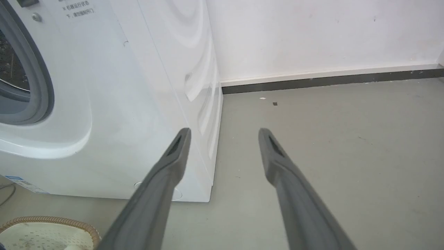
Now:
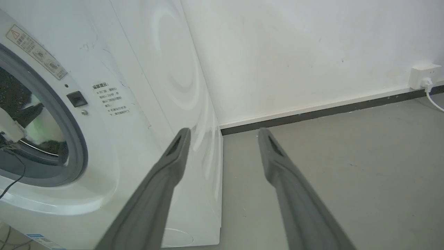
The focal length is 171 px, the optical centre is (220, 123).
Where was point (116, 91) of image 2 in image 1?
out of view
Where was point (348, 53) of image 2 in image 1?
[384, 10]
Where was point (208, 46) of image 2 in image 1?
out of view
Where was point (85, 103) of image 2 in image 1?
[36, 2]
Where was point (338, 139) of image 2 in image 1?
[350, 109]
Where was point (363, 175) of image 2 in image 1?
[371, 149]
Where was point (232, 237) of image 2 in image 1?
[223, 197]
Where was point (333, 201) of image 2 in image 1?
[335, 172]
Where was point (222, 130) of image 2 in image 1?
[223, 88]
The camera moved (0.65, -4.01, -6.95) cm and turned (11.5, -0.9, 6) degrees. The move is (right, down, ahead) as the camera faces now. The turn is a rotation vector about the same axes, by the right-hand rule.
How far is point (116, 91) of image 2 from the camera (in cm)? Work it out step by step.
Same point in image 1: out of view, so can't triangulate
Estimated depth ≈ 22.0 cm
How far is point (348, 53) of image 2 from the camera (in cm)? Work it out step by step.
Same point in image 1: (384, 10)
Lens distortion: too large to triangulate
Estimated depth ≈ 66.6 cm
